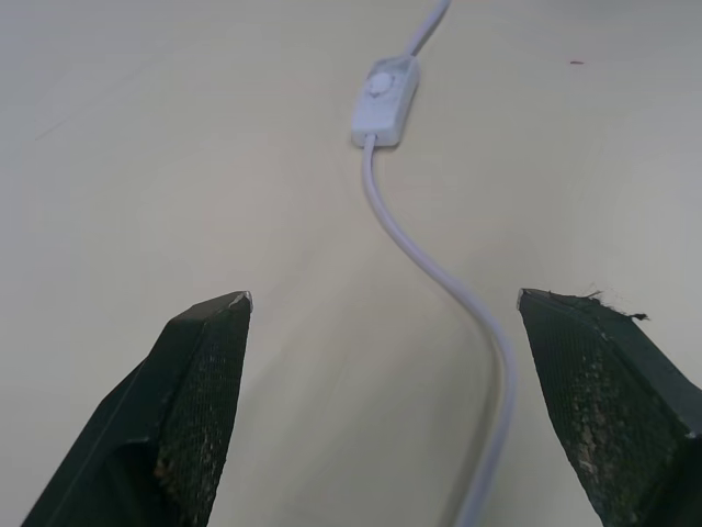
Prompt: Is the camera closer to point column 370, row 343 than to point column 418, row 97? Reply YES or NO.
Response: YES

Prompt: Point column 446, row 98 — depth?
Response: 0.232 meters

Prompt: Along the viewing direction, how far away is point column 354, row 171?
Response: 0.215 meters

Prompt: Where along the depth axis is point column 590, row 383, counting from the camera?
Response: 0.073 meters

